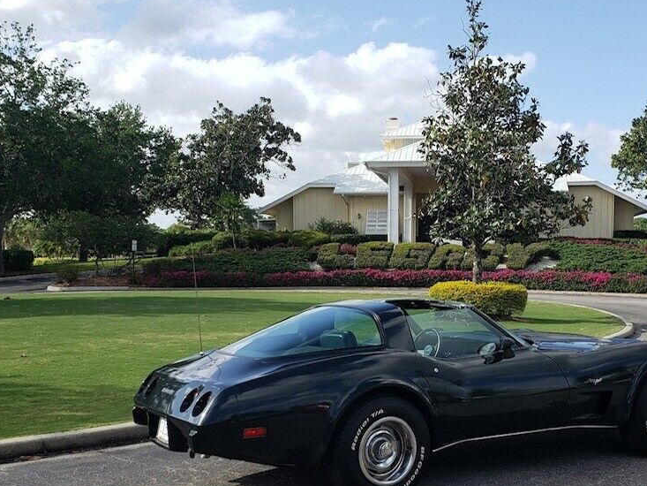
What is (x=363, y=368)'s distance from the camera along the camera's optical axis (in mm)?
5287

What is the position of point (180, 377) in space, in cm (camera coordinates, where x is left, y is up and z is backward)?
(97, -92, -556)

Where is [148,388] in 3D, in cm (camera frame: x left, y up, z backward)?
(124, -104, -581)

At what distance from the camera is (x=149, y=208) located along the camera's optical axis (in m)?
60.7

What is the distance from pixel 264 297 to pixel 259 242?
737 inches

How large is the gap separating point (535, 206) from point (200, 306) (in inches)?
388

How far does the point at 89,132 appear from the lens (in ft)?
163

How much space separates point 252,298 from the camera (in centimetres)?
2672

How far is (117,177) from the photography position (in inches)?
1961

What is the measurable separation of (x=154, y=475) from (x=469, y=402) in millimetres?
2454

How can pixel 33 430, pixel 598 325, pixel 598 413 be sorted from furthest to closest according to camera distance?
pixel 598 325 > pixel 33 430 > pixel 598 413

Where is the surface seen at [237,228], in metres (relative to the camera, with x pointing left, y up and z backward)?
(4.77, 0.79, -46.09)

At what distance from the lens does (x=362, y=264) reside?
39.7 m

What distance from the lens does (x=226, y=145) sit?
5800 cm

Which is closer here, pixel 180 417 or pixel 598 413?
pixel 180 417

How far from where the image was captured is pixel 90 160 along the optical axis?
48078 millimetres

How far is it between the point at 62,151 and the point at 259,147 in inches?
610

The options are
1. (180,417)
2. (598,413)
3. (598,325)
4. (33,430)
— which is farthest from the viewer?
(598,325)

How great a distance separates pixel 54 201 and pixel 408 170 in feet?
70.1

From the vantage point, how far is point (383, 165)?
39743 millimetres

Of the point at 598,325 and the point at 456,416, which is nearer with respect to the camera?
the point at 456,416

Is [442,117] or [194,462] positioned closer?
[194,462]

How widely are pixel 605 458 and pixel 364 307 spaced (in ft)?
7.59
